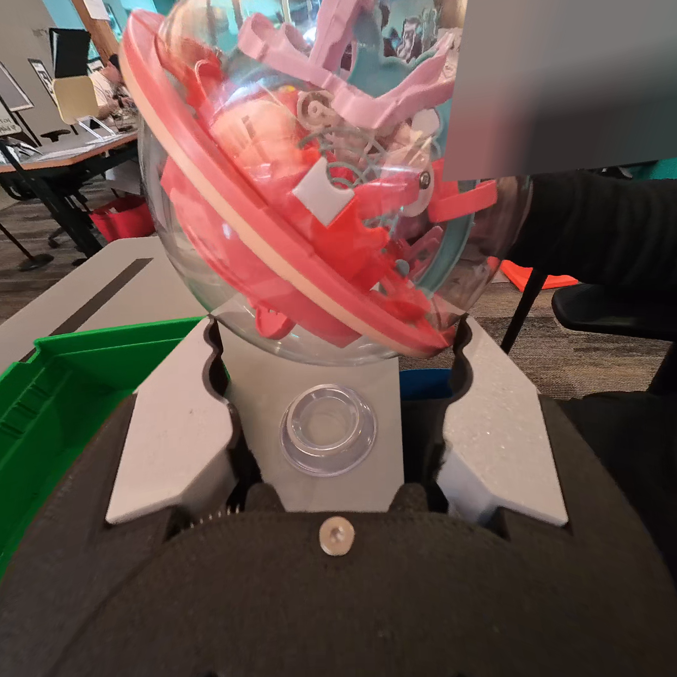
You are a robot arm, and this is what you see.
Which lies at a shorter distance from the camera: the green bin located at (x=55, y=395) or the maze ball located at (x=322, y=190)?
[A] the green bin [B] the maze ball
B
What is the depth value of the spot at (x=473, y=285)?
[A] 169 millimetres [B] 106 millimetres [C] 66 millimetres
B
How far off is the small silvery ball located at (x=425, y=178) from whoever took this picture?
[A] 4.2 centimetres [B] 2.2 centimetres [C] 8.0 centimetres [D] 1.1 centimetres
C
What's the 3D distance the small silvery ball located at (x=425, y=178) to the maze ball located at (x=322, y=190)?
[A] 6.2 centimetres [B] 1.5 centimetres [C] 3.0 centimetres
C
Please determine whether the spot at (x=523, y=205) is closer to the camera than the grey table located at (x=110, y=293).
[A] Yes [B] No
A
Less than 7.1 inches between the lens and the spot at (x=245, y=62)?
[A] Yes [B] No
A
